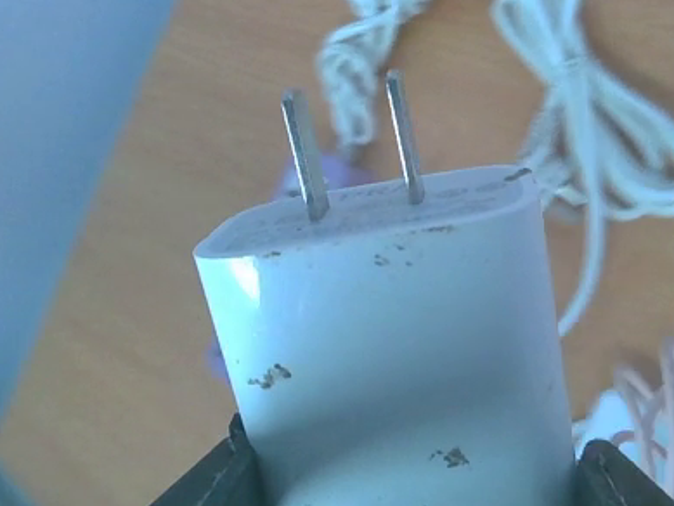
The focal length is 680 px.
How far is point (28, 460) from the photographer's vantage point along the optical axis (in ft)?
1.98

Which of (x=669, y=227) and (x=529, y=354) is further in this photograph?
(x=669, y=227)

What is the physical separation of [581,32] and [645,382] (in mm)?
200

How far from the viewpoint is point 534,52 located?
374 millimetres

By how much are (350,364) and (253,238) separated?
20mm

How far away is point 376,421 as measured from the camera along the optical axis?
8.4 cm

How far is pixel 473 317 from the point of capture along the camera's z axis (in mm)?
79

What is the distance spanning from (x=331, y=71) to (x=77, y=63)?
0.922 ft

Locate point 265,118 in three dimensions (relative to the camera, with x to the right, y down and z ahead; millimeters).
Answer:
(-52, -100, 512)

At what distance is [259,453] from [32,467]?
0.58 m

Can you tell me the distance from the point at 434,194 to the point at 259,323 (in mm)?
28

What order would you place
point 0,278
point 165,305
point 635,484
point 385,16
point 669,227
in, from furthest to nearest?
1. point 0,278
2. point 165,305
3. point 385,16
4. point 669,227
5. point 635,484

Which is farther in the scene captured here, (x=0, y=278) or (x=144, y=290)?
(x=0, y=278)

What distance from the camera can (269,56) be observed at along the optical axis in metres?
0.52

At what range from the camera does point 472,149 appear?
0.41 m

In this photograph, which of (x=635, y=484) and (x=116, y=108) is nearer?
(x=635, y=484)

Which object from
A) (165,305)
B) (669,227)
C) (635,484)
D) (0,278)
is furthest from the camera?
(0,278)

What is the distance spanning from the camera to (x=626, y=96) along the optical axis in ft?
1.10

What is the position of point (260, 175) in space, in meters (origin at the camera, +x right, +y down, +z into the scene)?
(-0.054, -0.056, 0.504)

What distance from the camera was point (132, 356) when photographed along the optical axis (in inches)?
21.72

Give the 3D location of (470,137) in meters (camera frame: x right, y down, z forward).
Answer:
(0.082, -0.070, 0.409)

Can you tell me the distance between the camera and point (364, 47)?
1.426ft
